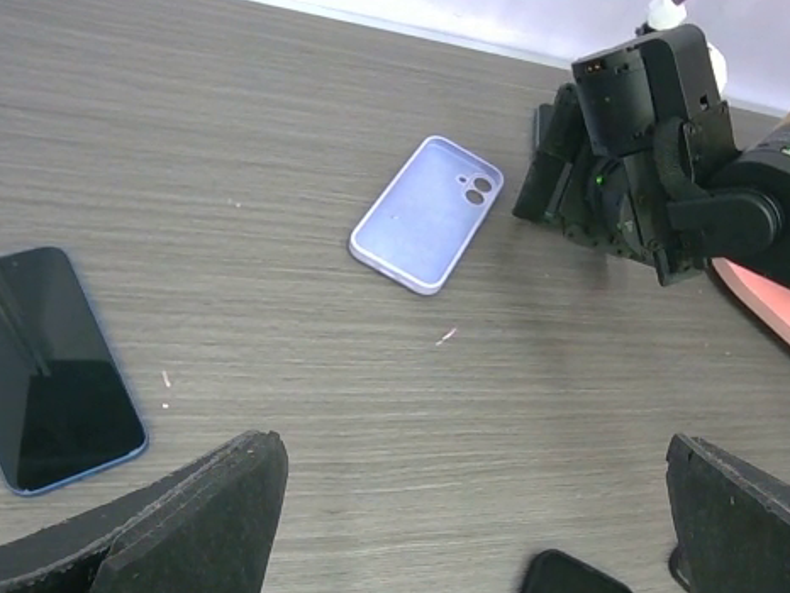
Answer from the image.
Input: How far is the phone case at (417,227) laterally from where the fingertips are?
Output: 50mm to the left
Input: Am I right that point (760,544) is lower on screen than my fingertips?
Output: yes
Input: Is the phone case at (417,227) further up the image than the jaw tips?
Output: yes
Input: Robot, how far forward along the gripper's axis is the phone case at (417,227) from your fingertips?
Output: 335mm
